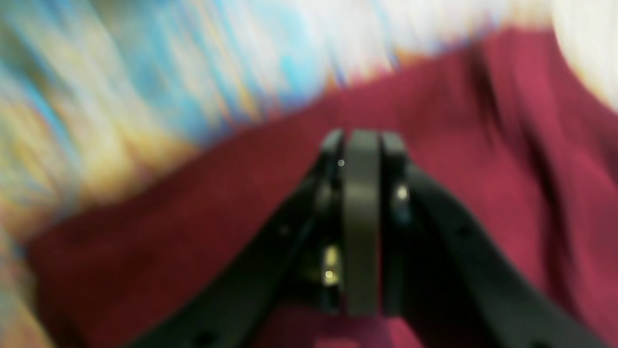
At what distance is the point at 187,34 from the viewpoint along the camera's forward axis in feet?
0.781

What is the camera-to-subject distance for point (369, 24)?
0.237 metres

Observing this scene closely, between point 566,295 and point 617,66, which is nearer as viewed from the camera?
point 566,295

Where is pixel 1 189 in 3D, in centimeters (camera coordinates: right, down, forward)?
(-14.1, 0.8, 21.9)

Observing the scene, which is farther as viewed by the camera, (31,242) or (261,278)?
(31,242)

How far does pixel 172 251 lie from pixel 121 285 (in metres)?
0.026

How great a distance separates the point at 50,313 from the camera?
0.202 m

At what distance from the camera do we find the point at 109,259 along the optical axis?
0.681 feet

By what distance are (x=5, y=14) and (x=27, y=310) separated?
0.150 metres

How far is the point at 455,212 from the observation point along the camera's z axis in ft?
0.269

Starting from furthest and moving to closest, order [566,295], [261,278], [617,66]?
1. [617,66]
2. [566,295]
3. [261,278]

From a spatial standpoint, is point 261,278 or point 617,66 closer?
point 261,278

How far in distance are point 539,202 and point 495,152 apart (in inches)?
1.34

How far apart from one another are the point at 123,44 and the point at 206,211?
99 millimetres

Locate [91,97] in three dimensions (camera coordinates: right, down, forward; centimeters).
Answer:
(-10.6, -3.8, 23.0)

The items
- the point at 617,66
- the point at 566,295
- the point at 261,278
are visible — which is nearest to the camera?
the point at 261,278

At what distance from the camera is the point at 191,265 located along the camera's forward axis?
205 millimetres

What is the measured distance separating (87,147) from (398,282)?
0.601 feet

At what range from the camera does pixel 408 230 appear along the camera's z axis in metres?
0.088

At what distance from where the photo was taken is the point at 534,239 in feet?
0.661

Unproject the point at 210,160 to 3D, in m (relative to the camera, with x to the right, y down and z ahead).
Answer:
(-0.047, -0.006, 0.219)

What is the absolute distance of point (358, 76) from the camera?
0.229 meters

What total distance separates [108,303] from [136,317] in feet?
0.045
